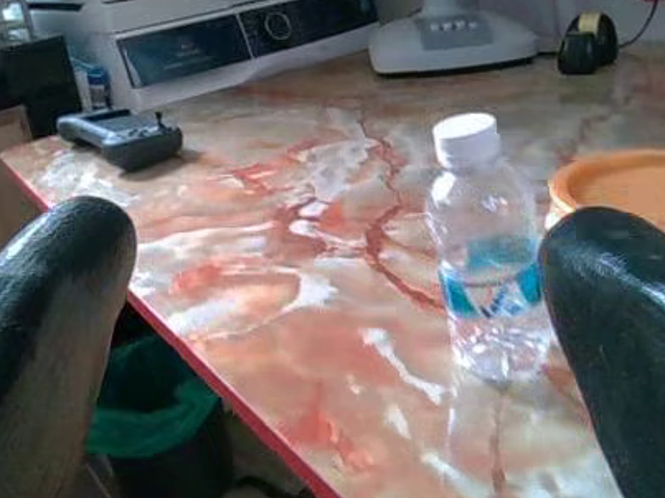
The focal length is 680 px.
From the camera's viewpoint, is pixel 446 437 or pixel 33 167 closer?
pixel 446 437

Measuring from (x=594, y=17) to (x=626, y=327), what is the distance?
2.901 ft

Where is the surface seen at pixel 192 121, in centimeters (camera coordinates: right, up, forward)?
(-18.2, 16.5, 84.5)

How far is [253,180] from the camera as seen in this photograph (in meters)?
0.63

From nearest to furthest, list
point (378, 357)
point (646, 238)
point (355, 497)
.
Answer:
point (646, 238), point (355, 497), point (378, 357)

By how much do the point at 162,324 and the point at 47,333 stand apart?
1.197 feet

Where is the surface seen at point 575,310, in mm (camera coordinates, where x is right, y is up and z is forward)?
(33, -8, 94)

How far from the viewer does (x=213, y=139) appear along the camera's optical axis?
0.76 m

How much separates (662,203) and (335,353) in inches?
8.06

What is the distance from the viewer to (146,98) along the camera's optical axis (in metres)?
1.01

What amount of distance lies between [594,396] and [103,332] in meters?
0.07

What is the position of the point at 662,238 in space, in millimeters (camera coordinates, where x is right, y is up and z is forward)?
(42, 1, 88)

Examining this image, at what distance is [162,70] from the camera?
3.358ft

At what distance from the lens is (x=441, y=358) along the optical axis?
363mm

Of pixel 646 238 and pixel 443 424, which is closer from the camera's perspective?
pixel 646 238

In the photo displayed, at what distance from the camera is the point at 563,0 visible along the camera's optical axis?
1062 mm

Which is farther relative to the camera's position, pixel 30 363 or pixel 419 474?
pixel 419 474

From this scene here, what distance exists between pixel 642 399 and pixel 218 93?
0.94 metres

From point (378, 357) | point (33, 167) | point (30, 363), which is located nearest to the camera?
point (30, 363)

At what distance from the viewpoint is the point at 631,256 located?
85 mm

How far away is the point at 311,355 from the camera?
1.238 feet

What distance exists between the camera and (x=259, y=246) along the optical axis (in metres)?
0.50

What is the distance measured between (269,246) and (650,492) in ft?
1.42
